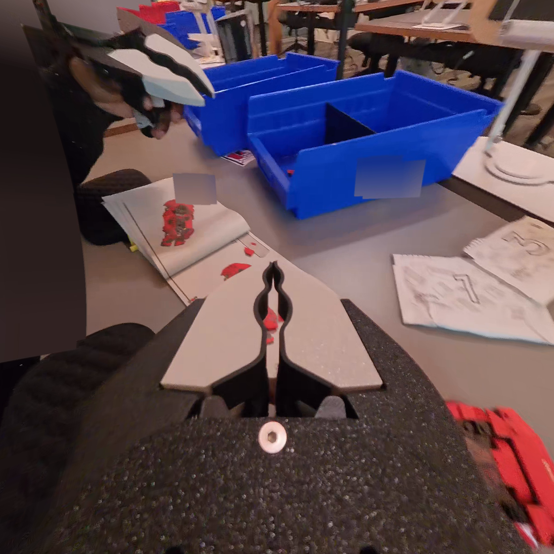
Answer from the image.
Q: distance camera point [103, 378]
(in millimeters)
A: About 198 mm from the camera.
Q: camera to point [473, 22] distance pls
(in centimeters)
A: Roughly 32.8 cm.
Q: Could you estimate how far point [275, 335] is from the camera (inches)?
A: 9.1 in, roughly.
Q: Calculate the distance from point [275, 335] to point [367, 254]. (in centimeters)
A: Just about 15.4 cm.
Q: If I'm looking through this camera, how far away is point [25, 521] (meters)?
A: I'd say 0.146 m.
